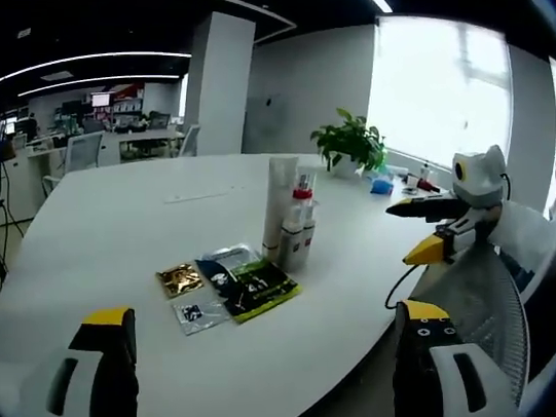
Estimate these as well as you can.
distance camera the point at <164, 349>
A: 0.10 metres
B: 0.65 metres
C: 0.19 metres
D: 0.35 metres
C
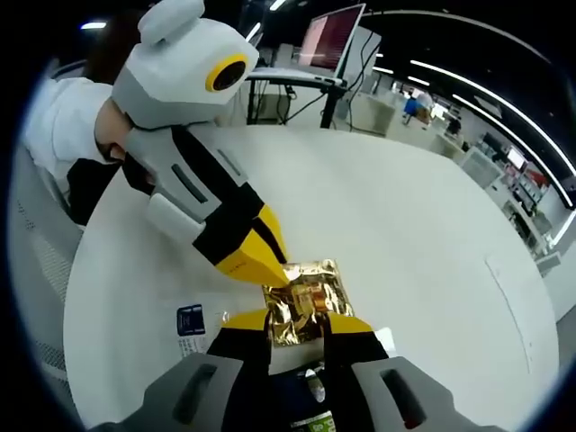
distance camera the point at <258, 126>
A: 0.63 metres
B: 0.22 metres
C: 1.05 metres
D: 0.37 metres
D
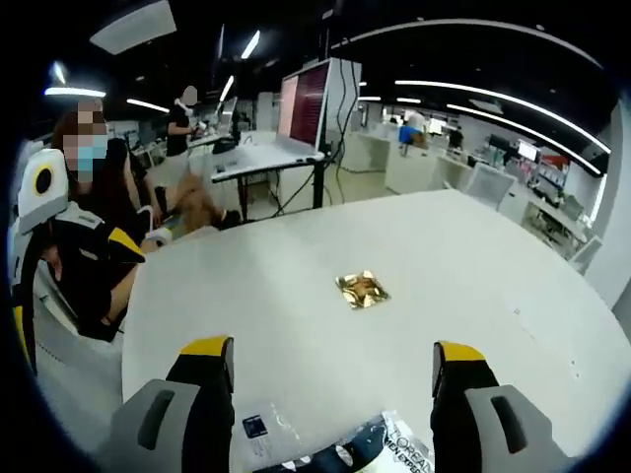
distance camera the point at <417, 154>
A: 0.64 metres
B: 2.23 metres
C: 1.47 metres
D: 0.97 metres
B
